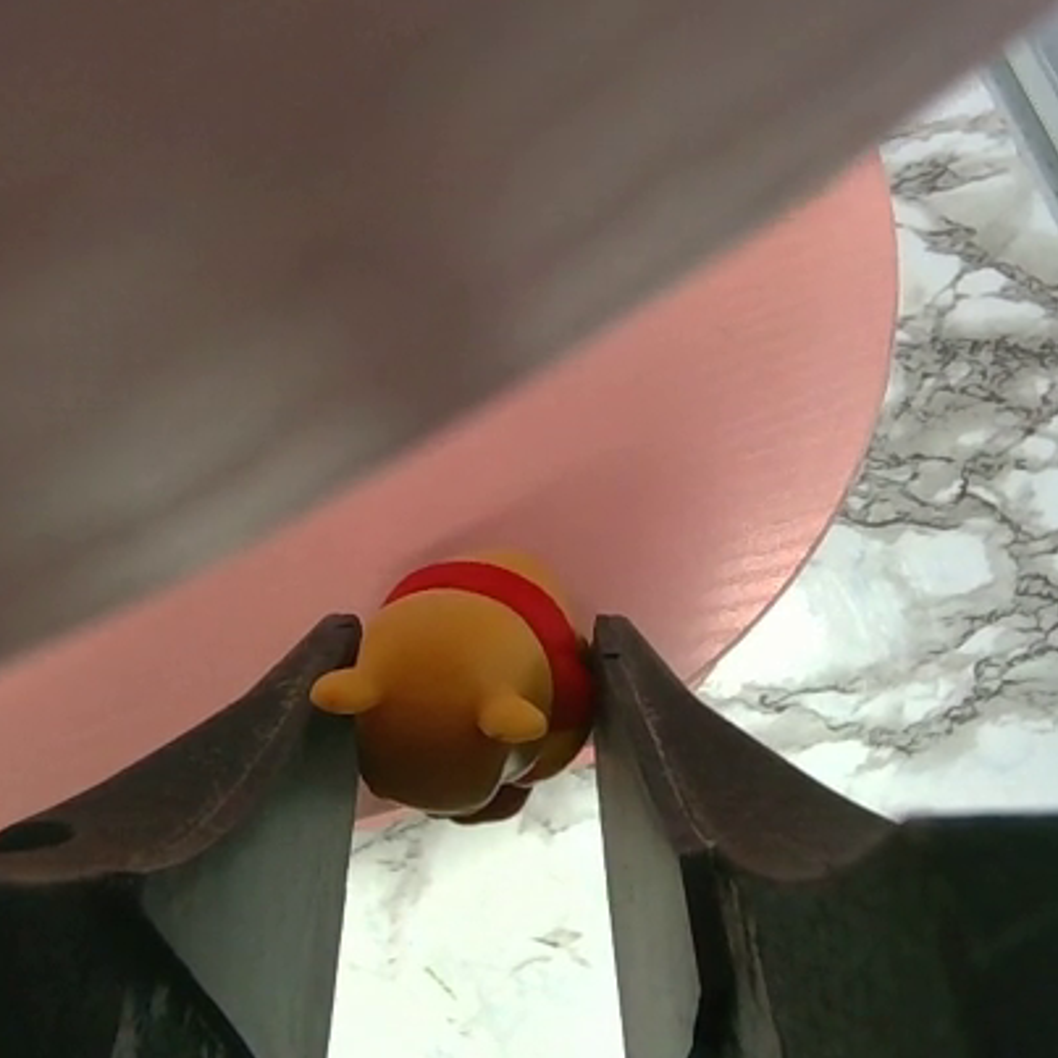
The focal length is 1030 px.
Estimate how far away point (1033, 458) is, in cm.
34.9
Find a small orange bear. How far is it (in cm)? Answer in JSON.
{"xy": [468, 689], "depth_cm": 11.8}
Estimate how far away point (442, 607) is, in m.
0.12
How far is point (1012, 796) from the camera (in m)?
0.33
